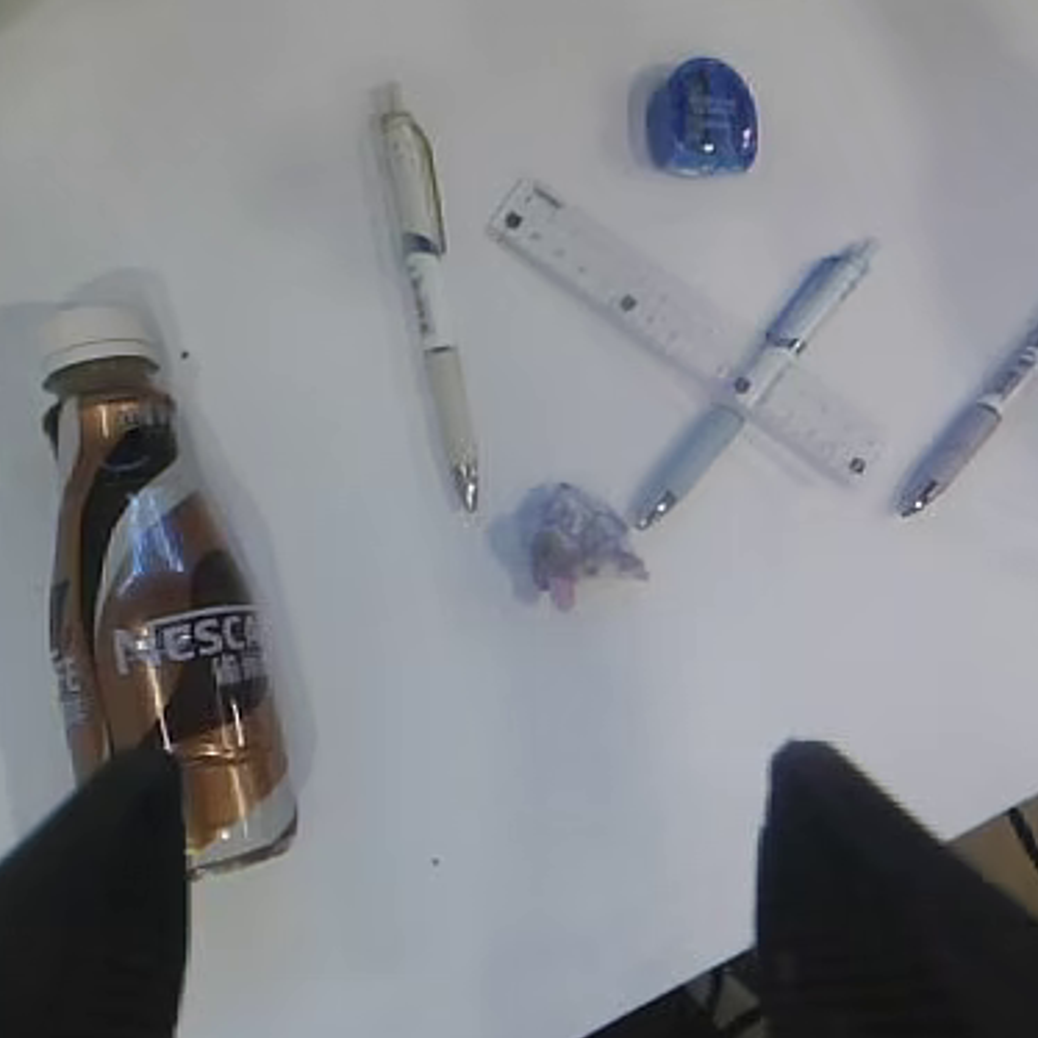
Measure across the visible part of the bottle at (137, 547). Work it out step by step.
True size ~ 16.3 cm
Endpoints: (89, 306), (202, 872)
Size in pixels = sqrt((202 - 89)**2 + (872 - 306)**2) = 577 px
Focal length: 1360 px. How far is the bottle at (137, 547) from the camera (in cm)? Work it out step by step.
Distance from the camera = focal length * true size / size in pixels = 1360 * 16.3 / 577 = 38.4 cm
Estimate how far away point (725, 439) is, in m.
0.483
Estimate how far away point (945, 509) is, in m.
0.513
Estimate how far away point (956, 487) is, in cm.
51.6
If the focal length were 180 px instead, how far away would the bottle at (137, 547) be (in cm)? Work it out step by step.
Distance from the camera = focal length * true size / size in pixels = 180 * 16.3 / 577 = 5.1 cm
